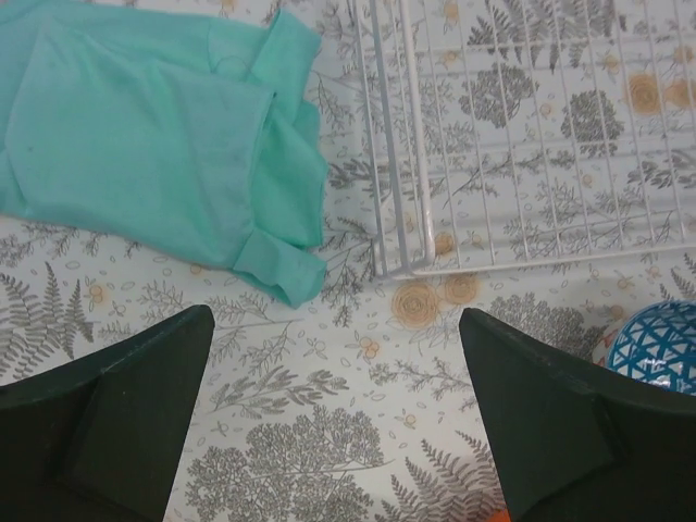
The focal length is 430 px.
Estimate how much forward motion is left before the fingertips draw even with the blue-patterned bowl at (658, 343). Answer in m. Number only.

0.095

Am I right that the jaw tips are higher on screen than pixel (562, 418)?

yes

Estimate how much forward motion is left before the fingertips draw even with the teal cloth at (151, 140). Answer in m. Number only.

0.197

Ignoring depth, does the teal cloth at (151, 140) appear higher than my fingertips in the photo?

yes

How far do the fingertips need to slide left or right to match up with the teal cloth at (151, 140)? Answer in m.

left by 0.143

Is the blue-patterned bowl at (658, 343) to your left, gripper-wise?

no

